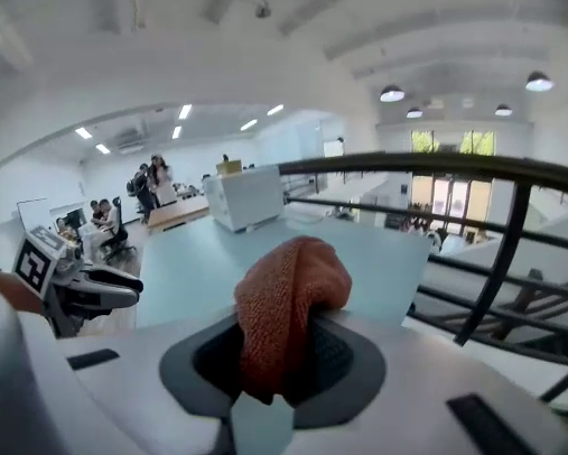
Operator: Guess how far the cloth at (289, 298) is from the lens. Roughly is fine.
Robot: Maybe 8 centimetres.
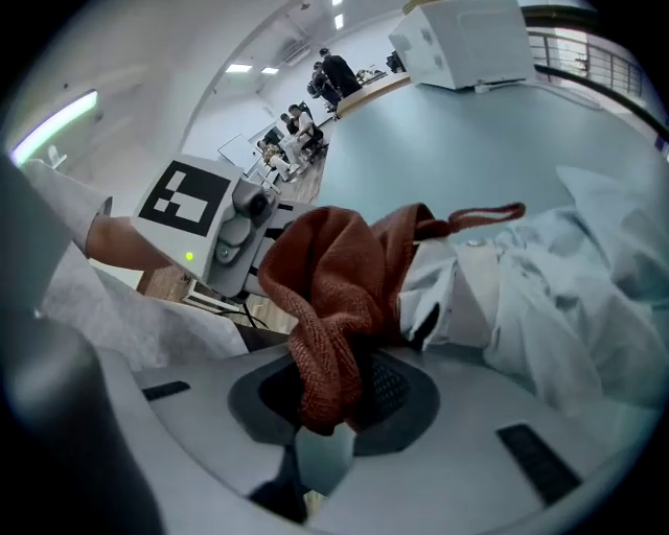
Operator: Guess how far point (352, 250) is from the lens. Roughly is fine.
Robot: Maybe 10 centimetres.
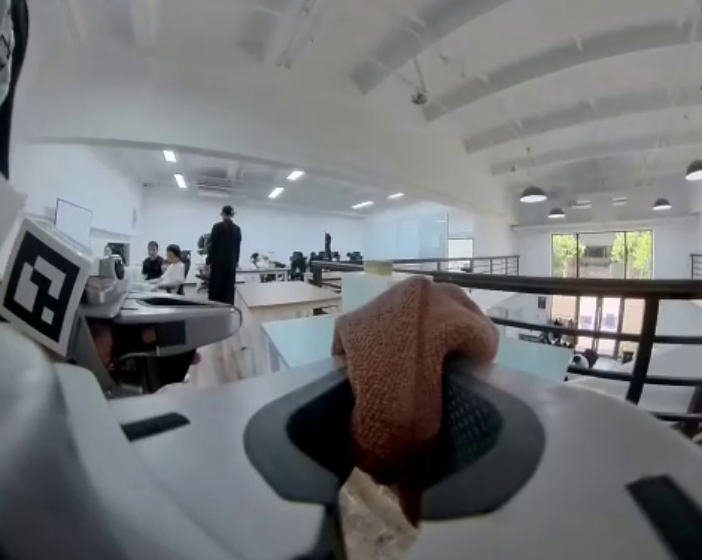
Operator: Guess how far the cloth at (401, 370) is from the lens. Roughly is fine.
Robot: Maybe 8 centimetres.
